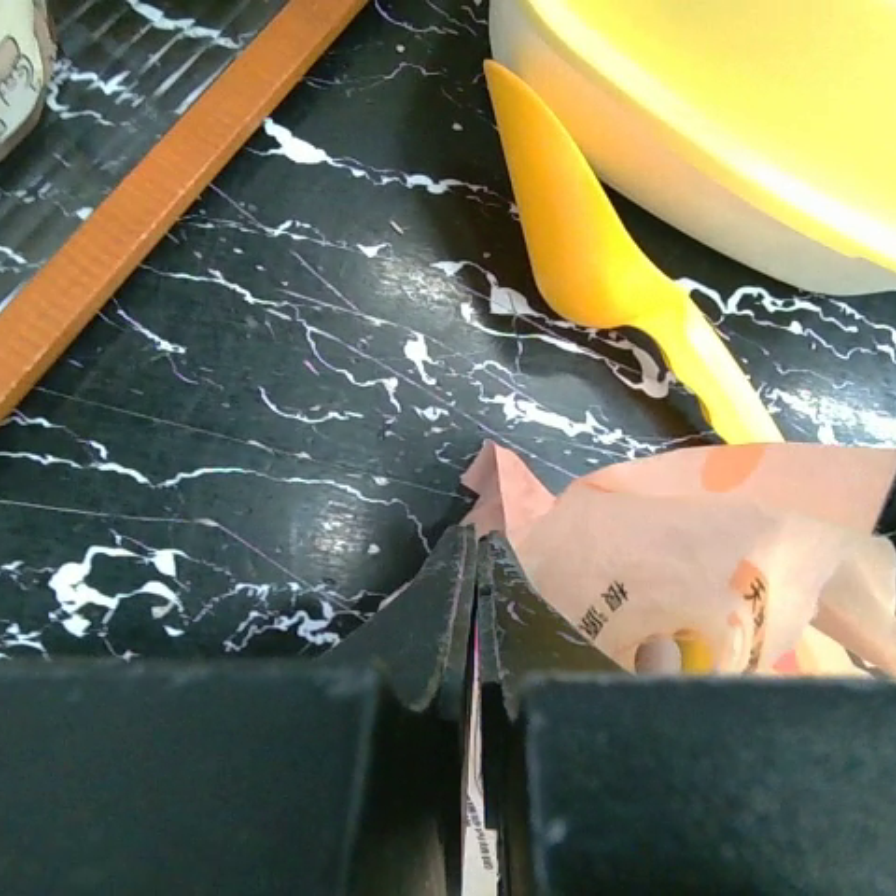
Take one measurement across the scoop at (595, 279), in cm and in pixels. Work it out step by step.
True size ≈ 4.3 cm
Opposite edges: (554, 311), (637, 248)
Size in pixels = √((637 − 554)² + (311 − 248)²) = 104 px
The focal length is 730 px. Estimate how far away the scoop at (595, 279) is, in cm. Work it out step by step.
Distance = focal length × true size ÷ size in pixels = 730 × 4.3 ÷ 104 = 30.2 cm
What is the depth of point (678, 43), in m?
0.24
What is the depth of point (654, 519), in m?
0.16
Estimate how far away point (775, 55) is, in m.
0.24
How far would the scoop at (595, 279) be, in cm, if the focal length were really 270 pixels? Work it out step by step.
Distance = focal length × true size ÷ size in pixels = 270 × 4.3 ÷ 104 = 11.2 cm
